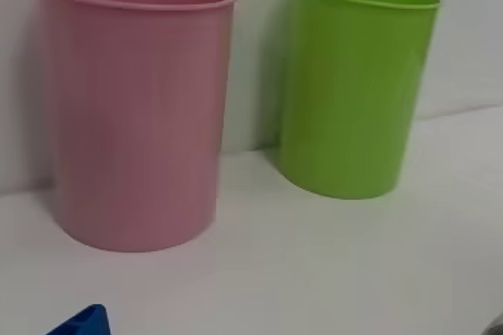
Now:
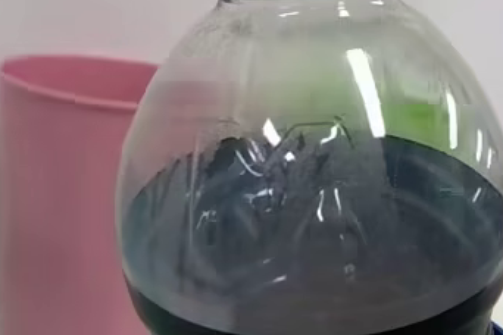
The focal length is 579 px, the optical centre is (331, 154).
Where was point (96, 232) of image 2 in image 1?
[133, 111]
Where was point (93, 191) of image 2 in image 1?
[128, 78]
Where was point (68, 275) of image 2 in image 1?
[114, 146]
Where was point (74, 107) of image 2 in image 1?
[107, 10]
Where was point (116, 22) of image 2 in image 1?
out of view
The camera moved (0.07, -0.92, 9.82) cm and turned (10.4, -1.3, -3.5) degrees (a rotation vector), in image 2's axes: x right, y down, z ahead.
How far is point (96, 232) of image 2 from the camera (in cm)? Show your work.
In image 1: (133, 111)
Lens distortion: small
Without the rotation = (133, 111) rotated by (-10.4, 1.3, 3.5) degrees = (147, 205)
Parallax in x = 147 - 96 = 51 px
Pixels from centre = 147 - 331 = -184 px
Depth = (focal length × move right - pixels from centre × move ahead) / parallax = (579 × 0.07 - (-184) × 9.82) / 51 = (40.53 - (-1806.88)) / 51 = 1847.41 / 51 = 36.2 cm
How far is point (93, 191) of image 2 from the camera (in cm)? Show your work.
In image 1: (128, 78)
Lens distortion: small
Without the rotation = (128, 78) rotated by (-10.4, 1.3, 3.5) degrees = (146, 172)
Parallax in x = 146 - 93 = 53 px
Pixels from centre = 146 - 331 = -185 px
Depth = (focal length × move right - pixels from centre × move ahead) / parallax = (579 × 0.07 - (-185) × 9.82) / 53 = (40.53 - (-1816.7)) / 53 = 1857.23 / 53 = 35.0 cm
